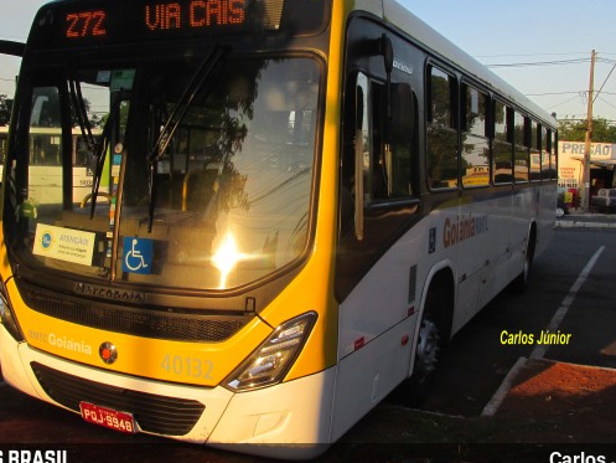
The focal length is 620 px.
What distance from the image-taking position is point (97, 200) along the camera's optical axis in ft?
12.2

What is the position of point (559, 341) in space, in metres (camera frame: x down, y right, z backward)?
(1.31, 3.00, -7.53)

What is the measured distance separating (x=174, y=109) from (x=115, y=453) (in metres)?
2.15

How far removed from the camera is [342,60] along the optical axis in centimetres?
335

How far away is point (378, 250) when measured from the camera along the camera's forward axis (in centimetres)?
384

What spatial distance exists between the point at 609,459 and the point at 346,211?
2469 millimetres

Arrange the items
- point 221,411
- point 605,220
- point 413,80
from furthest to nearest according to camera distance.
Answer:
1. point 605,220
2. point 413,80
3. point 221,411

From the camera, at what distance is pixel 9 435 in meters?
3.97

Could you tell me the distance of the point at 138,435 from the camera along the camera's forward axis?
12.1 feet

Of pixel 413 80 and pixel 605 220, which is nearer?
pixel 413 80

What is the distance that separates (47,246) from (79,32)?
4.56 ft

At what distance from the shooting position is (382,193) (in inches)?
157

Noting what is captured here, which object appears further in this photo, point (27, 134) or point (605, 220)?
point (605, 220)

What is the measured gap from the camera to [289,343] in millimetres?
3190

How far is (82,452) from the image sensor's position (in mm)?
3806

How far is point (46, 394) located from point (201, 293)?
1.35 meters

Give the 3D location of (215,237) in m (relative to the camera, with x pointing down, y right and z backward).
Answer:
(0.03, -0.51, -3.36)

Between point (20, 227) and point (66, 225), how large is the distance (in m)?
0.42

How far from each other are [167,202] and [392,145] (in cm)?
155

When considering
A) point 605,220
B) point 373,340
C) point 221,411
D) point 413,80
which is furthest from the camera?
point 605,220

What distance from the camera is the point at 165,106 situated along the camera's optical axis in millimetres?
3564

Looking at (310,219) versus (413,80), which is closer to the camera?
(310,219)

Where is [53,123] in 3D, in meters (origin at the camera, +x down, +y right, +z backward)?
(-0.72, -1.70, -4.03)
